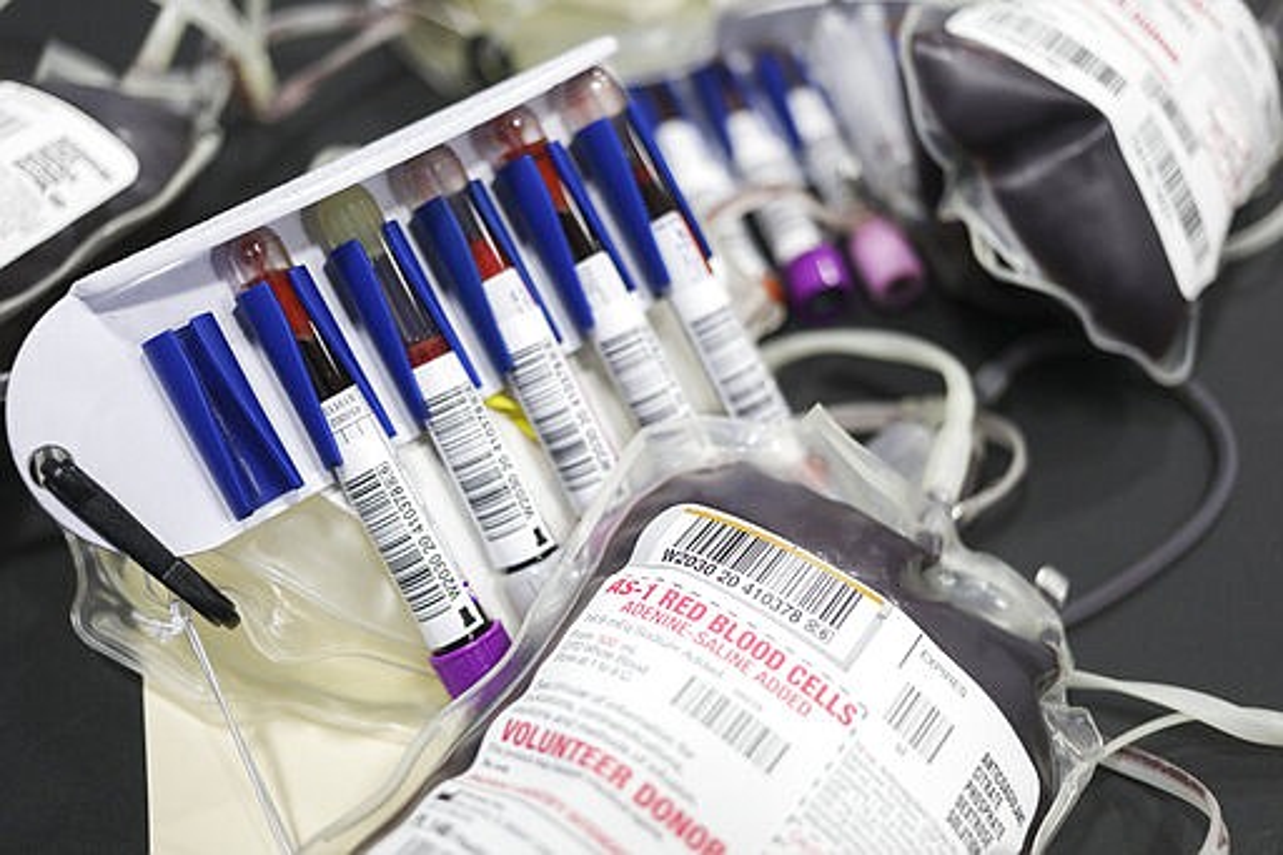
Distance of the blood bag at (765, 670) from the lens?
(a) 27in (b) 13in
(b)
